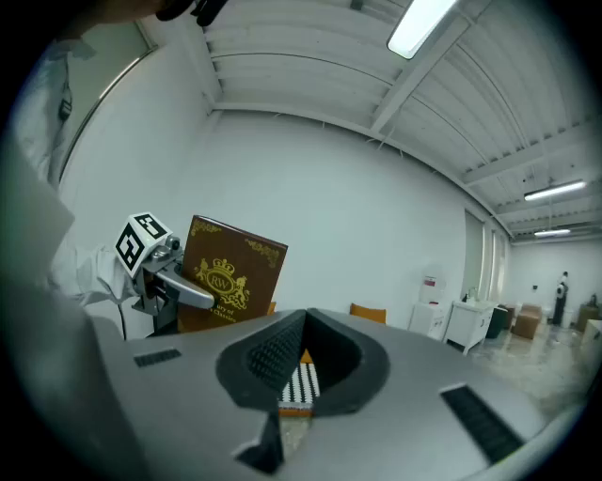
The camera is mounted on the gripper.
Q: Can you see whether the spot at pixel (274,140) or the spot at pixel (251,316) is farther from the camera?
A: The spot at pixel (274,140)
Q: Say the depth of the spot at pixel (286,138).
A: 1.29m
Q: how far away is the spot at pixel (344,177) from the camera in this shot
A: 1.33m
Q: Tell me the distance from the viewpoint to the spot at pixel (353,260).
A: 1.29m
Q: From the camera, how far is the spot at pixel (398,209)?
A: 1.38m
